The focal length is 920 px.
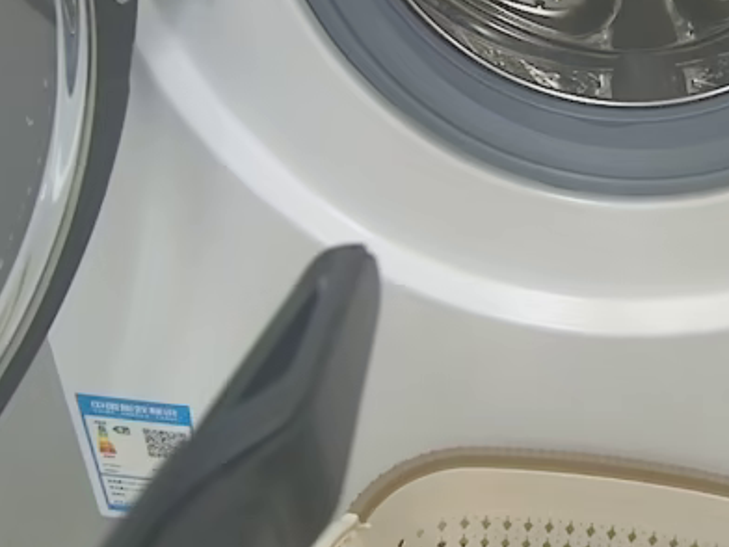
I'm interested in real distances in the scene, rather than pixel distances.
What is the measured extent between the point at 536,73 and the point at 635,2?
0.185ft

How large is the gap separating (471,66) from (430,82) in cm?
2.2

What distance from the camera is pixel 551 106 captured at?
0.424 meters

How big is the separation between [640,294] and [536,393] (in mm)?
78

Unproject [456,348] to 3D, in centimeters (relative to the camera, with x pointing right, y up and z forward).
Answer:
(4.8, -3.9, 49.8)

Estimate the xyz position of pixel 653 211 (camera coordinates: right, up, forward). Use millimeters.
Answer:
(140, 28, 445)

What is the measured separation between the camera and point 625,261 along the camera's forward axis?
46.6 centimetres

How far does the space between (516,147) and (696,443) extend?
0.696 ft

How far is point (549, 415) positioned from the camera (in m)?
0.519

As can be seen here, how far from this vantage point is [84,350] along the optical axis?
54.5 centimetres

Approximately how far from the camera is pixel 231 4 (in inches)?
15.56

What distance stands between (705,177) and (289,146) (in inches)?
7.70

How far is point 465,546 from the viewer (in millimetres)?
553

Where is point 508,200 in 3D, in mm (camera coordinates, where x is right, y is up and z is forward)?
(68, 34, 449)

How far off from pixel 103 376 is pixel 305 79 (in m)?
0.224

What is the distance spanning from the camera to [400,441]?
1.797ft

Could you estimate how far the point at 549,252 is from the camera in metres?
0.468

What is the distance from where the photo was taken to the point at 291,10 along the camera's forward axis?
0.393m
